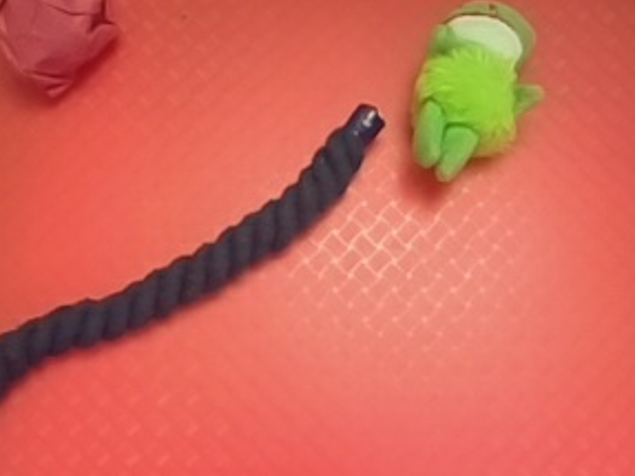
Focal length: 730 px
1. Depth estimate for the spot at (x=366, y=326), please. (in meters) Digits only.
0.290
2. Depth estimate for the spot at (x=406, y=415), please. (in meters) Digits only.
0.282
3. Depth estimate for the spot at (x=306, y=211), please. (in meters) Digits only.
0.295
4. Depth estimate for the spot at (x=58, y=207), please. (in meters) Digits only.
0.301
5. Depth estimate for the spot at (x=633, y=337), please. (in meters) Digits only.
0.293
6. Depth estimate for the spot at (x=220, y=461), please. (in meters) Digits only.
0.277
